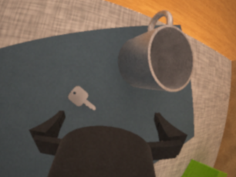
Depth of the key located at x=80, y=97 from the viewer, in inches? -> 7.8 inches.
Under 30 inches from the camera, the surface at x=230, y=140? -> Yep.
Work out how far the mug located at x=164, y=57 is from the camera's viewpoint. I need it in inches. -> 9.3 inches.
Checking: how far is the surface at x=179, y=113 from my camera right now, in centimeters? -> 28.7 centimeters.
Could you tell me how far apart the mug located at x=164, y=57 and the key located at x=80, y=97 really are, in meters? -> 0.150 meters.
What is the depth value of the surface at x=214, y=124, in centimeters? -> 36.5 centimeters.
